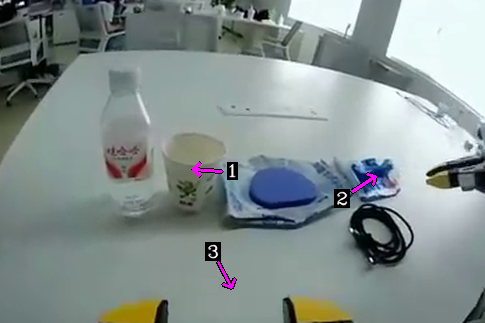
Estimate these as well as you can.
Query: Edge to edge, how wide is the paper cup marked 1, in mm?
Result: 63
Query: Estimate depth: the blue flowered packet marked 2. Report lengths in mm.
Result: 435
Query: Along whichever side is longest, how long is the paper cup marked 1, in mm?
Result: 95
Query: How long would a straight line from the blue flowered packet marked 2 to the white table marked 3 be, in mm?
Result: 352
